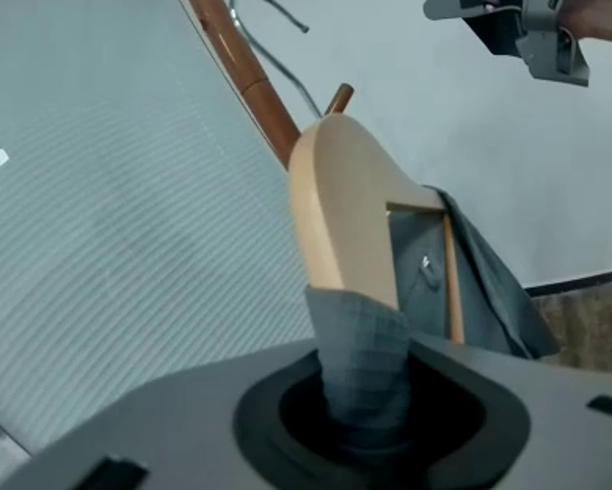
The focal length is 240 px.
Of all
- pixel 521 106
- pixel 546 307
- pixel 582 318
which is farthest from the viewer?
pixel 546 307

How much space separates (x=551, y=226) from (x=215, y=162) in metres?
1.10

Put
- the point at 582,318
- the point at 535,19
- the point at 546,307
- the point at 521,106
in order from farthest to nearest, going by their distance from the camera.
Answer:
the point at 546,307 → the point at 582,318 → the point at 521,106 → the point at 535,19

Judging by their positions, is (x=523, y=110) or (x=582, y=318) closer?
(x=523, y=110)

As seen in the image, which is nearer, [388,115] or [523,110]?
[523,110]

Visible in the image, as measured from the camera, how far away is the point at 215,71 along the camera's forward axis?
63.8cm

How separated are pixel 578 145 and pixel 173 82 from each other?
1.16 meters

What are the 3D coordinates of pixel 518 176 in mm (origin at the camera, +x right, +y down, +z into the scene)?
(638, -200, 512)

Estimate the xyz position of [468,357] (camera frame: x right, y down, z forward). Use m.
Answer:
(0.055, 0.043, 0.069)

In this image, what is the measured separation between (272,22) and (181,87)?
1.398 feet

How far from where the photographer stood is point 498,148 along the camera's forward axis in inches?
19.84

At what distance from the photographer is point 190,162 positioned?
58.4 cm

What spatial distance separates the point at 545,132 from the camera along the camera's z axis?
0.39m

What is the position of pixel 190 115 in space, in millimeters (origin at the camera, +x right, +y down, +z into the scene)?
(-328, -335, 587)

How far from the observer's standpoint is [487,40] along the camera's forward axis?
135mm

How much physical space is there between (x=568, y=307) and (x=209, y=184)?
4.343 feet

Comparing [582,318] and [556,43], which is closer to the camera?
[556,43]

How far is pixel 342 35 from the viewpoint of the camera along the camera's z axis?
574mm

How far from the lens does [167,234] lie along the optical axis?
52.8cm

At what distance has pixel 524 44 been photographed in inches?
3.95

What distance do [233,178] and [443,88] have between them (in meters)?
0.65

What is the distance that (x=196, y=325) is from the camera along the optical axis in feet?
1.75

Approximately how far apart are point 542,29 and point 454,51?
0.53 m
